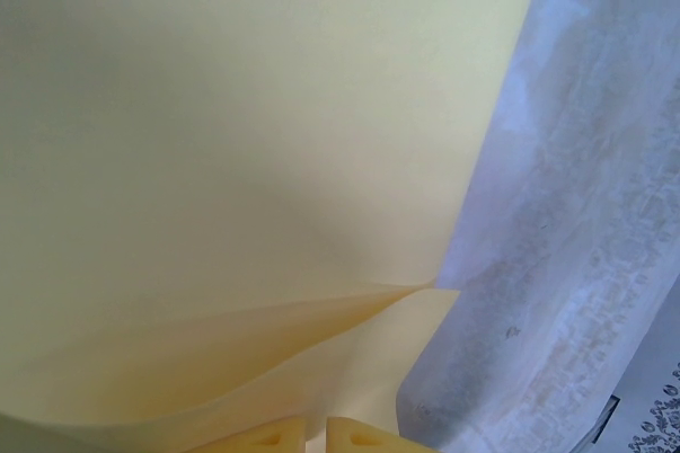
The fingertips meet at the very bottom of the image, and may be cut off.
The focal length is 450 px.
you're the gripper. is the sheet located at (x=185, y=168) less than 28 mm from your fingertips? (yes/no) no
